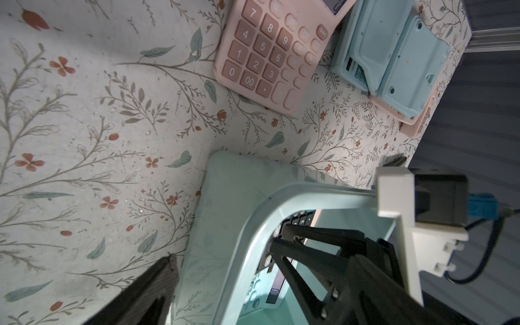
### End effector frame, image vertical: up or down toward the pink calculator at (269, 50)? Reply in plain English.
Shift up.

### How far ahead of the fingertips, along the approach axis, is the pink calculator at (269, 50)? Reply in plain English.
16.0 cm ahead.

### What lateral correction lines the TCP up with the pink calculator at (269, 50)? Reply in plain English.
About 1.1 cm to the right, I think.

